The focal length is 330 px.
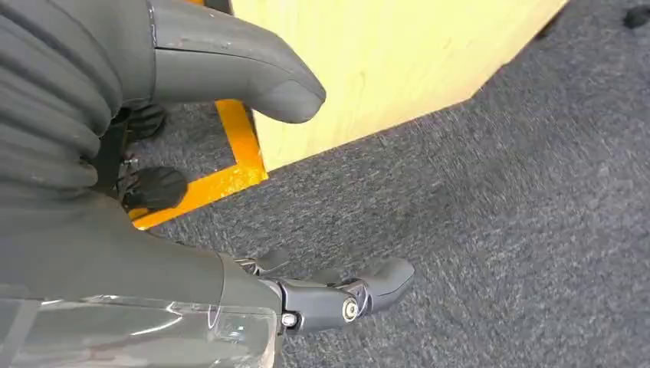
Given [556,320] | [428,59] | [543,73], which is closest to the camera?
[428,59]

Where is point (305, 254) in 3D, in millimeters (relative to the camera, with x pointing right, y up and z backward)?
(-43, -152, -737)

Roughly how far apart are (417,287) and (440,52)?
486 mm

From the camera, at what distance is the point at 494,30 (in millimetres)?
582

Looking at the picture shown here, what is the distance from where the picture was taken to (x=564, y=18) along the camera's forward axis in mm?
998

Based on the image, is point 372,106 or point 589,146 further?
point 589,146

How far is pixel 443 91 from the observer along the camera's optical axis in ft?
2.480

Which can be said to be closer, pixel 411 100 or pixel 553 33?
pixel 411 100

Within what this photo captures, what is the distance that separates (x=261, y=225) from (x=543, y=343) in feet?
2.224

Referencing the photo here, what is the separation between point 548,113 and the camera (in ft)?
2.922

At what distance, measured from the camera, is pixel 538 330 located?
732 millimetres

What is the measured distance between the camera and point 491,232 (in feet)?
2.582

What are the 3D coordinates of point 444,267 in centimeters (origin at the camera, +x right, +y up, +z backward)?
(27.4, -18.7, -75.6)

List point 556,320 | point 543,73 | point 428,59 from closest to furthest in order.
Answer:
point 428,59 < point 556,320 < point 543,73

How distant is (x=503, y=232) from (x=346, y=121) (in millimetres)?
465

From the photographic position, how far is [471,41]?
587mm

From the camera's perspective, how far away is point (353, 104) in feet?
2.081

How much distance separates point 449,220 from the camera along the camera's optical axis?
0.786m

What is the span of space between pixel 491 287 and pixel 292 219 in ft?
1.573

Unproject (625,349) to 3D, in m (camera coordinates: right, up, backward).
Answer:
(0.669, -0.364, -0.733)

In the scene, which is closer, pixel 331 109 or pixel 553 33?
pixel 331 109

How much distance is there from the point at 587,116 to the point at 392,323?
77.2cm

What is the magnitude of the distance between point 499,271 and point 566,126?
1.475 feet
